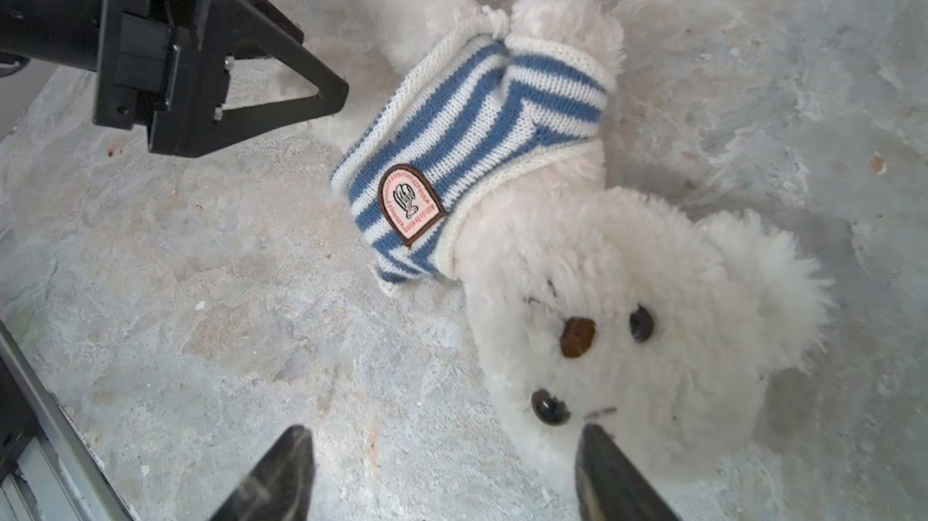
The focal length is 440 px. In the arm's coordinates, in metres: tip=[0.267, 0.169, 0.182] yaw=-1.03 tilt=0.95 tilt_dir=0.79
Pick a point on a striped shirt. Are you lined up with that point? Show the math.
Striped shirt: at (497, 106)
Going straight down, the gripper lands at: (508, 436)
Error right in the image ≈ 0.012 m (measured parallel to the ground, though from here the point appears left of the landing spot)
Error up in the image ≈ 0.126 m
Image right, in the arm's axes = (cos(yaw), sin(yaw)) = (cos(-1.03), sin(-1.03)) = (0.515, -0.857)
Image up, in the arm's axes = (-sin(yaw), cos(yaw)) = (0.857, 0.515)
Move = error right × image right + error up × image up = 0.012 × (0.515, -0.857) + 0.126 × (0.857, 0.515) = (0.114, 0.055) m
New position = tip + move = (0.267, 0.169) + (0.114, 0.055) = (0.381, 0.224) m
Length of the move = √(0.114² + 0.055²) = 0.127 m
Lined up (within 0.02 m)? 0.127 ≥ 0.02, so no
